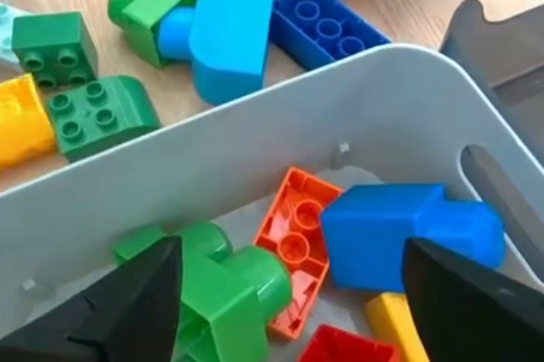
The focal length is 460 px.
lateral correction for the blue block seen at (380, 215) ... 3.4 cm to the right.
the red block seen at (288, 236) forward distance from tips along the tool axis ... 6.7 cm.
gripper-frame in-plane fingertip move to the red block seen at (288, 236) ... 0.4 cm to the right / 3.1 cm down.
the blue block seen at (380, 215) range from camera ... 15.9 cm.
